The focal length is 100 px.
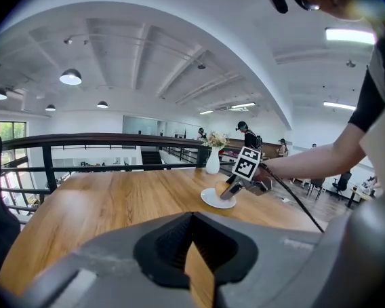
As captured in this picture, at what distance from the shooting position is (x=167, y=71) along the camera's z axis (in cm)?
355.4

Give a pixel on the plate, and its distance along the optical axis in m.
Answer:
(215, 200), 0.393 m

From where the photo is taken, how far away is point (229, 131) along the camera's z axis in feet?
18.256

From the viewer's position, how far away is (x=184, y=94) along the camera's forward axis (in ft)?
17.724

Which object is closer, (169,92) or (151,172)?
(151,172)

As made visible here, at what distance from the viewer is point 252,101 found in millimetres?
4189

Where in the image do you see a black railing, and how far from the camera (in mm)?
(106, 142), 536 mm

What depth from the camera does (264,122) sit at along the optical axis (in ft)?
14.035

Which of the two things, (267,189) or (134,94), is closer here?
(267,189)

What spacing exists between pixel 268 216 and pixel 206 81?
191.03 inches

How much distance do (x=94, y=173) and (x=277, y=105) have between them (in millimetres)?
3297

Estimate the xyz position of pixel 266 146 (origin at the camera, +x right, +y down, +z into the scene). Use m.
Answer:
(3.245, -0.339, 4.009)

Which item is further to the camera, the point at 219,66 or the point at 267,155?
the point at 267,155

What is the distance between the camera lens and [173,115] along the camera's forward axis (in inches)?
250.12

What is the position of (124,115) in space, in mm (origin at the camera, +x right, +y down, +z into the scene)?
(-3747, -2170, 4862)

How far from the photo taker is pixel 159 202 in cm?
34.2

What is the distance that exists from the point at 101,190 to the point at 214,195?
491 millimetres

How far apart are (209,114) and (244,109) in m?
2.591

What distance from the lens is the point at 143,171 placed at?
605 millimetres
